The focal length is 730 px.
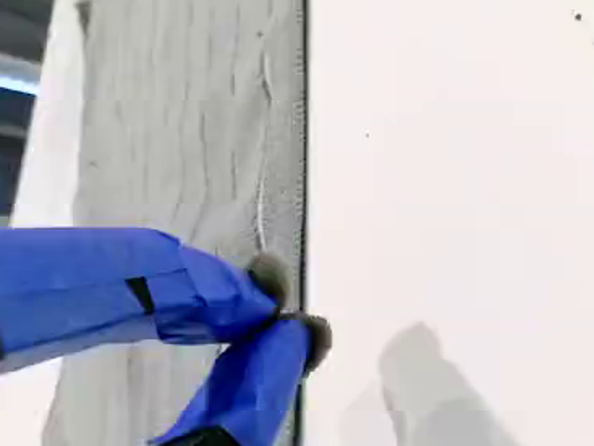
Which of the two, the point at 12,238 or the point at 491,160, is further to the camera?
the point at 491,160

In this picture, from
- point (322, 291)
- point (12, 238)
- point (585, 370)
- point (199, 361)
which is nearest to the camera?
point (12, 238)

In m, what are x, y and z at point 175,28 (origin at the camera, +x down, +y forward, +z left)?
(-0.087, 0.336, 0.054)

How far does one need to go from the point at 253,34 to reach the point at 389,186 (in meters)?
0.104

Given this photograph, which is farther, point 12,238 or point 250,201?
point 250,201

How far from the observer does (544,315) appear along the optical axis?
0.123 meters

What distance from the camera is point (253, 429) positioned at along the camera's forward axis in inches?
4.13

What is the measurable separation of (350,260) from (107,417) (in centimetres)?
21.3

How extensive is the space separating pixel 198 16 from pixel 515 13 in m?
0.191

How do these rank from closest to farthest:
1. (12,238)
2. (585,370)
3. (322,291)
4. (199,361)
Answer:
1. (12,238)
2. (585,370)
3. (322,291)
4. (199,361)

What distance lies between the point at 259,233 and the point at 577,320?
0.120m

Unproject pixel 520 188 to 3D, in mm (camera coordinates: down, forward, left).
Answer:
(-6, 133, -41)

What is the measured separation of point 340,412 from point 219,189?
0.358 feet

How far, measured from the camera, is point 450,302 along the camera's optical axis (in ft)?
0.475

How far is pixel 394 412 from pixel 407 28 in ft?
0.292

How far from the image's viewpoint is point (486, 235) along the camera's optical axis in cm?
13.9

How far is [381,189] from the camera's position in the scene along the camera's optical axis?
17.3 cm

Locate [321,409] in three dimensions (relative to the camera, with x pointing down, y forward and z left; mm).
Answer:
(47, 181, -6)

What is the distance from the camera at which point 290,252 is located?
0.202 m

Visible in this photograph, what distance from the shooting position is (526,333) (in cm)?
12.6

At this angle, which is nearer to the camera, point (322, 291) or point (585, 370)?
point (585, 370)

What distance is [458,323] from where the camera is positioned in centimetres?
14.1

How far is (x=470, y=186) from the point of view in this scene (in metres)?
0.145
